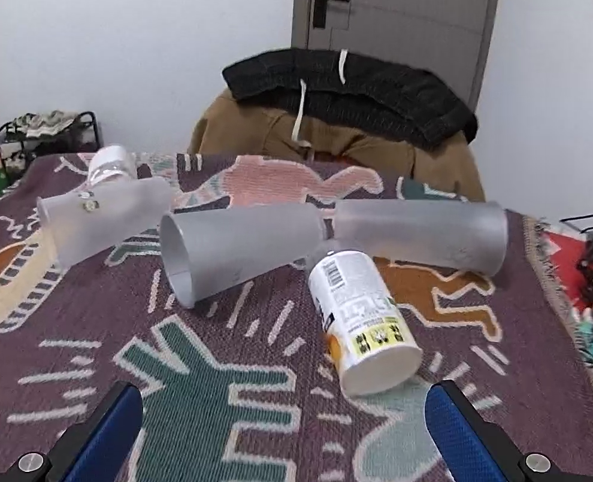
Give me the range from the camera to the cup @ (241, 254). Give it in millimetres. Number only.
=> 308
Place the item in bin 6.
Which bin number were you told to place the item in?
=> Bin 6.
What distance separates the spot at pixel (153, 284) from the spot at pixel (415, 321) (millimetres)? Number only.
=> 253
Give me the direct distance from the can @ (364, 326) to the cup @ (241, 254). Give it in millimetres. Number only.
=> 122
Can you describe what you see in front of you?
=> Several frosted tubes and white containers lie on a patterned purple cloth, with dark and brown clothing piled behind them and a door in the background.
Is the spot at pixel (53, 368) set back farther from the camera than the spot at pixel (69, 178)? Reply YES or NO.
=> NO
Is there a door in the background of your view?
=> Yes, there is.
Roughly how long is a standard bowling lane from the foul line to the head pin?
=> A standard bowling lane is about 18 metres, or 60 feet, from the foul line to the head pin.
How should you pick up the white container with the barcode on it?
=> Close your fingers gently around its sides so that you don't crush or dent it.
